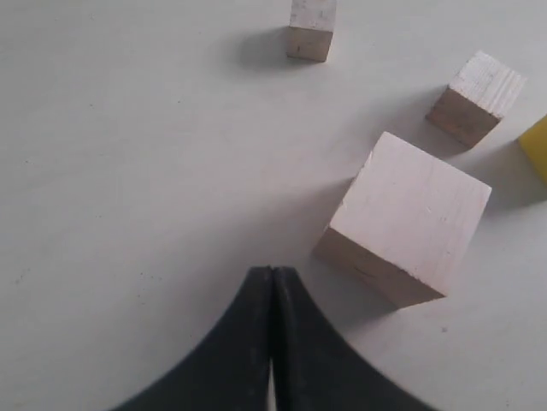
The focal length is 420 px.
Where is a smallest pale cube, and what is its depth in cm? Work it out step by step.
Position in the image: (311, 27)
Opposite edges: (289, 25), (333, 32)
Apparent size = √((333 − 289)² + (32 − 25)²) = 45 px
Physical size ≈ 3.9 cm
Depth = focal length × physical size ÷ apparent size = 420 × 3.9 ÷ 45 = 36.4 cm
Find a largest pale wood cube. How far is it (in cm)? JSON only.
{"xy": [403, 217], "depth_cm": 25.8}
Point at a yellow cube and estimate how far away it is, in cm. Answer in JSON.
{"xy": [537, 146], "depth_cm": 35.6}
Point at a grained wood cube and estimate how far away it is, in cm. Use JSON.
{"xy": [474, 97], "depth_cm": 33.4}
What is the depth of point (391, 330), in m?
0.312
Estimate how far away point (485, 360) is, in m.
0.307
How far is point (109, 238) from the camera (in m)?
0.327
